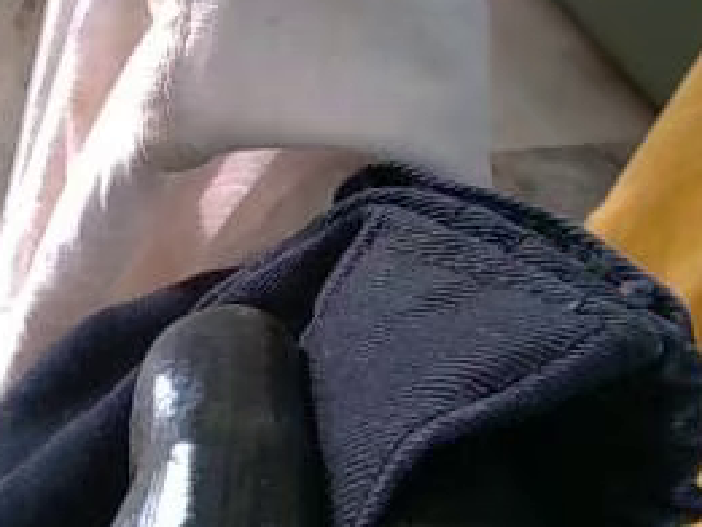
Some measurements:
Between pixel (463, 423) and pixel (463, 170), how much farther out is the latter (cm)?
6.2 cm
Where along the depth axis is pixel (178, 329), counting from the camera (cm)?
8.7 cm
how far away is pixel (380, 463) from the camera in this shot
[cm]
6.4 cm
